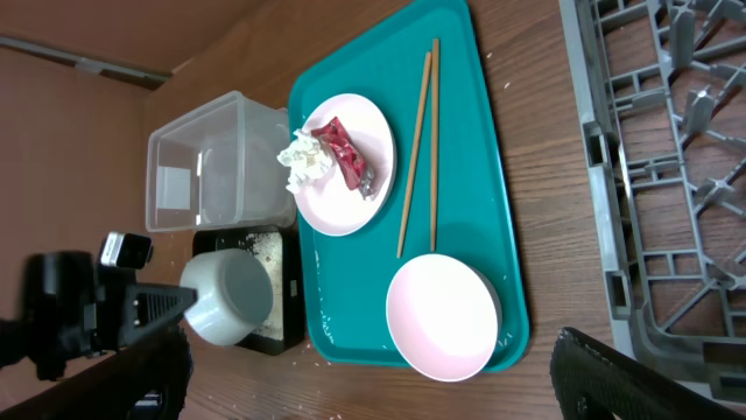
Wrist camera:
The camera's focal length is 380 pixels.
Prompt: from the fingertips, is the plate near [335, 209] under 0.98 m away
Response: Yes.

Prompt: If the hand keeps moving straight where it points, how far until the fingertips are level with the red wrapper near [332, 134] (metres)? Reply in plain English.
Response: Along the tool axis, the red wrapper near [332, 134] sits beyond the tool tip by 0.430 m.

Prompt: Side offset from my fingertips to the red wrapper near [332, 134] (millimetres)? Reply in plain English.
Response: The lateral move that lines the hand up with the red wrapper near [332, 134] is 53 mm to the left.

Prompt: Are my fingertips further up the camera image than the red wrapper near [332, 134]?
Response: No.

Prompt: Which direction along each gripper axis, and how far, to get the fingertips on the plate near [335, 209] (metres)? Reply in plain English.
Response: The fingertips will meet the plate near [335, 209] after a gripper-frame move of 0.050 m to the left, 0.144 m down and 0.397 m forward.

